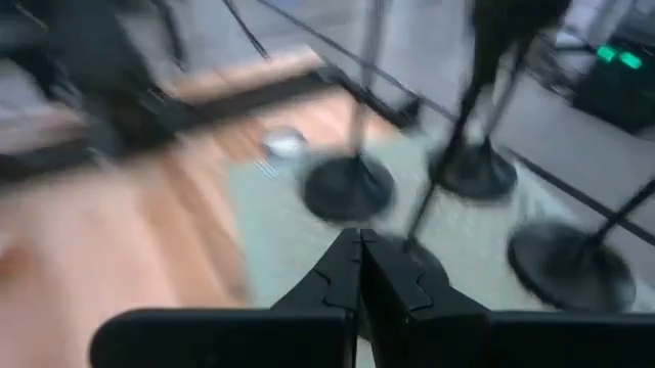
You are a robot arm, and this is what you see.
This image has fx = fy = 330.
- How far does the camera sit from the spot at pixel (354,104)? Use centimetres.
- approximately 60.3 centimetres
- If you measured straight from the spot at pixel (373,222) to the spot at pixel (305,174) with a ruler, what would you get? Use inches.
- approximately 2.3 inches
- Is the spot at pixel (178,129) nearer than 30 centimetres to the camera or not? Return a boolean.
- false
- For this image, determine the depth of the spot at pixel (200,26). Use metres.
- approximately 3.000 metres
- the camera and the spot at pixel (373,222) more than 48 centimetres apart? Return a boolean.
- false
